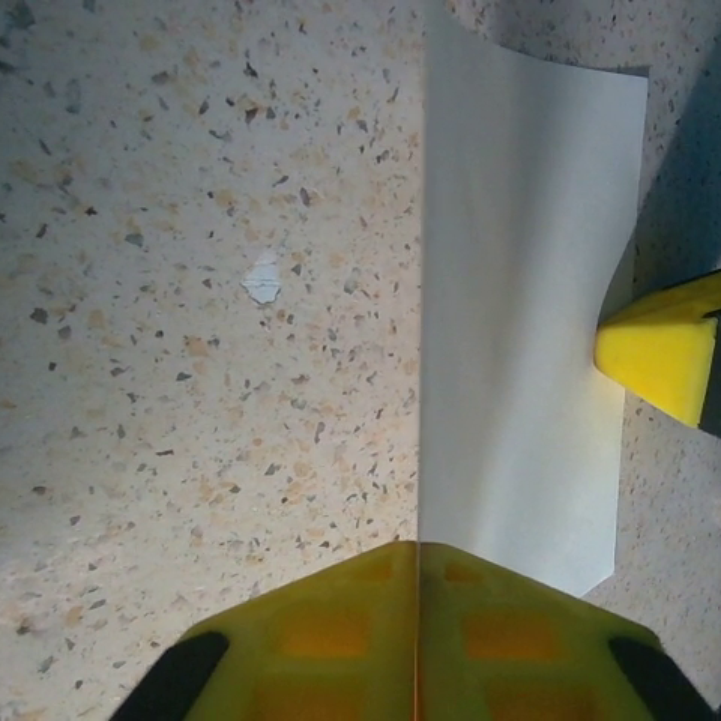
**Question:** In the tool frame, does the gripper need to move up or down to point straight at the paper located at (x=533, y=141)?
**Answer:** Up.

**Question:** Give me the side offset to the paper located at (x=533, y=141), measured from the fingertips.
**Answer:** Right by 3.2 centimeters.

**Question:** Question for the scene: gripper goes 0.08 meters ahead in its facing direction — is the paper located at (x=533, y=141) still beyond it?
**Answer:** Yes.

